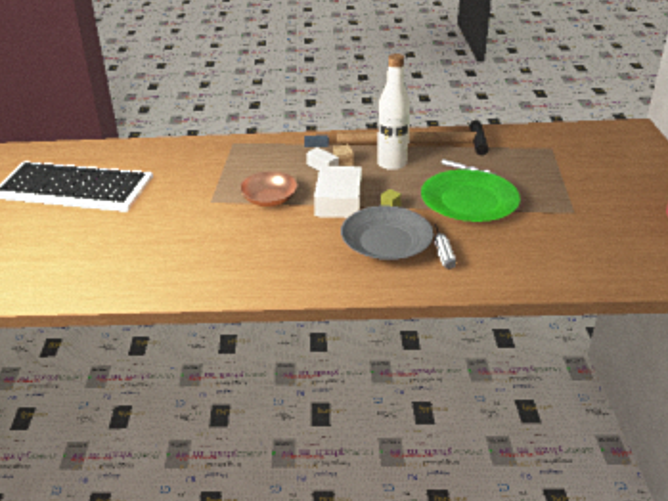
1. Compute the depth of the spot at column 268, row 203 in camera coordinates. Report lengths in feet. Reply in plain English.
Depth: 4.5 ft.
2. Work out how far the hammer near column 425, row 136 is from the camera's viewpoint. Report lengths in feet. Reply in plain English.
The hammer near column 425, row 136 sits about 5.1 ft away.
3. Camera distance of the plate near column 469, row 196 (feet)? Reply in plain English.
Depth: 4.6 ft.
